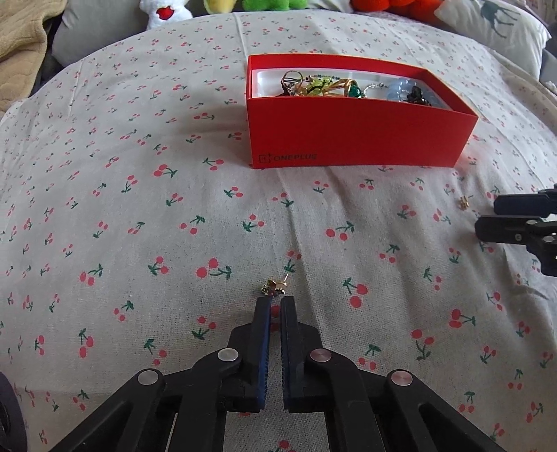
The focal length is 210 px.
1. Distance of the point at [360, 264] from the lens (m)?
Looks like 0.14 m.
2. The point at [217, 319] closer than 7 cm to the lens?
no
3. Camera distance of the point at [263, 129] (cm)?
Maybe 15 cm.
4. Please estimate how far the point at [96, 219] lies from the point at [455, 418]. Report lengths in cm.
My estimate is 22 cm.
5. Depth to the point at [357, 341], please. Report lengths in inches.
Estimated at 4 in.
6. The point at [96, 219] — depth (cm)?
About 15 cm.
